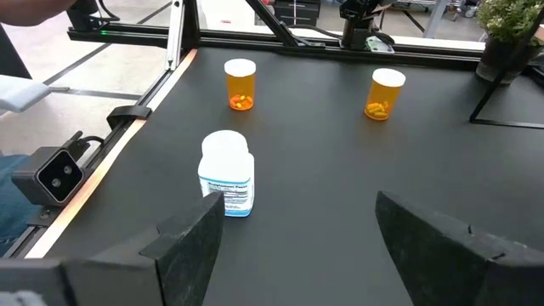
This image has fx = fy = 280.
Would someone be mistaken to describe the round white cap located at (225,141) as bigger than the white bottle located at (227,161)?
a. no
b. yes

b. yes

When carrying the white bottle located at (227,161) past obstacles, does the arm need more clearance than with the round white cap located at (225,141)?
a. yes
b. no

a. yes

